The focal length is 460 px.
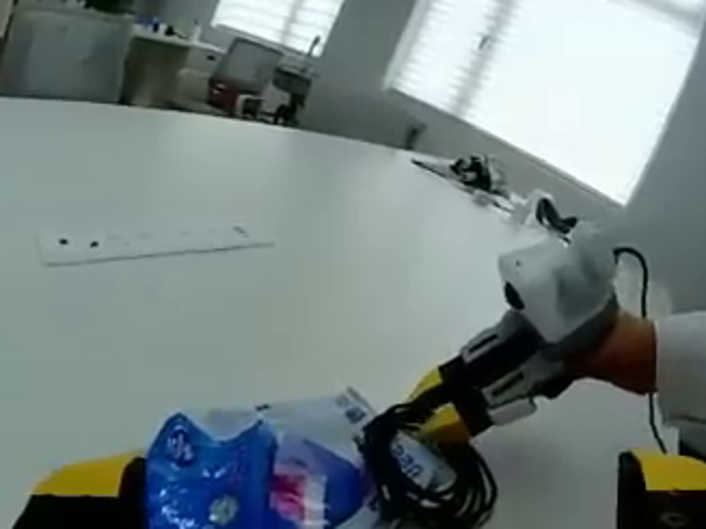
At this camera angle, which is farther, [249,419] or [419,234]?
[419,234]

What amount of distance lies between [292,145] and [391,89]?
80.36 inches

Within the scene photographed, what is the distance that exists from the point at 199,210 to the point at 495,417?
442 mm

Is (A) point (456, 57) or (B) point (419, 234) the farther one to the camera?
(A) point (456, 57)

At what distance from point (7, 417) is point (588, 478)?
1.578 ft

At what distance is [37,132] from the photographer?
58.8 centimetres

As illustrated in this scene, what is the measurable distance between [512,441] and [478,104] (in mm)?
2511

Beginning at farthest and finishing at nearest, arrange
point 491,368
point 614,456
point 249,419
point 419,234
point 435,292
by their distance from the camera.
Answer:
point 419,234, point 435,292, point 614,456, point 491,368, point 249,419

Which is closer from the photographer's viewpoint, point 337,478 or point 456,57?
point 337,478

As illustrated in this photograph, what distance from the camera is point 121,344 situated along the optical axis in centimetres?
31.4

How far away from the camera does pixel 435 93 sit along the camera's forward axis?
8.898 ft

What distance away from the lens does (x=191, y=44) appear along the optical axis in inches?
116.54

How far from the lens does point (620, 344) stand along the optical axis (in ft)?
0.939

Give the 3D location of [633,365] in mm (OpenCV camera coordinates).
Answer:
(205, 76, 283)

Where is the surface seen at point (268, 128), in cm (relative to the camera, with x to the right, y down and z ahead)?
(-23.1, -36.7, 118.3)

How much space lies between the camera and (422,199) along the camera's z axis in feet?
3.589

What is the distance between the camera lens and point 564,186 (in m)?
2.243

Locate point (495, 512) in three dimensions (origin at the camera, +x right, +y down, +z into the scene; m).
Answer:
(0.105, 0.189, 0.297)

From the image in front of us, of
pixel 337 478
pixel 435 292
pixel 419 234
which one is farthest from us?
pixel 419 234

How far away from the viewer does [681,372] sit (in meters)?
0.261

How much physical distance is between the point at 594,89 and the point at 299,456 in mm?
2506

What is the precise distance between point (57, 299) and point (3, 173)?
0.270m

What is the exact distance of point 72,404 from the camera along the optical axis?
24.6 centimetres
